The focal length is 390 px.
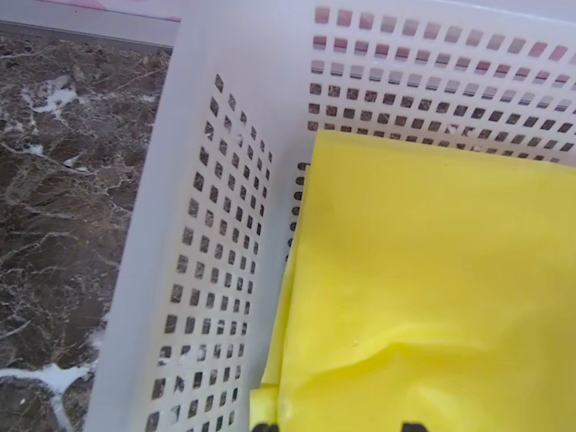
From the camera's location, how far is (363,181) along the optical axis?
0.636 feet

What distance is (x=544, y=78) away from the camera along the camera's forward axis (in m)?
0.179

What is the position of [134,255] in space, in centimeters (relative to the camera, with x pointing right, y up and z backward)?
(-4.9, -1.2, -13.5)

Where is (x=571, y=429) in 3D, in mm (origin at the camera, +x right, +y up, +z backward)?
(130, -92, -159)

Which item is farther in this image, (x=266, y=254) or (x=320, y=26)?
(x=266, y=254)

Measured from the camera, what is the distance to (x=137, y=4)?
27.2 centimetres

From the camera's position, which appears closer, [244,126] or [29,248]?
[244,126]

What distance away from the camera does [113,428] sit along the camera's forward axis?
12.2 centimetres

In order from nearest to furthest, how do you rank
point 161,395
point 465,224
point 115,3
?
point 161,395, point 465,224, point 115,3

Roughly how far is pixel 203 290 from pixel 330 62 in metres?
0.117

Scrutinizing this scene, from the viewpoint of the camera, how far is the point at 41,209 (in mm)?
253

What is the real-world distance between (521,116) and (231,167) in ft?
0.509

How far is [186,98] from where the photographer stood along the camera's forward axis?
14.9 centimetres

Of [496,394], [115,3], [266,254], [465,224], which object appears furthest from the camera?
[115,3]

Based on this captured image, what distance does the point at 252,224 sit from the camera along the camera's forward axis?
0.712 feet

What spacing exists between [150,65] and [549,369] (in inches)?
11.39

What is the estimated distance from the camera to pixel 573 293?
175 mm

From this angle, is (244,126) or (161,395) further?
(244,126)

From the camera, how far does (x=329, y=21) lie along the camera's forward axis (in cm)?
17.3

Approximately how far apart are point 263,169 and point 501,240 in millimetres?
132

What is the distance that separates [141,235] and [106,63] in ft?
0.611

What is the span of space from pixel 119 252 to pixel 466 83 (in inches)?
8.37

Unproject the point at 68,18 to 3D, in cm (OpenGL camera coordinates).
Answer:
(-14.4, 12.4, -28.4)
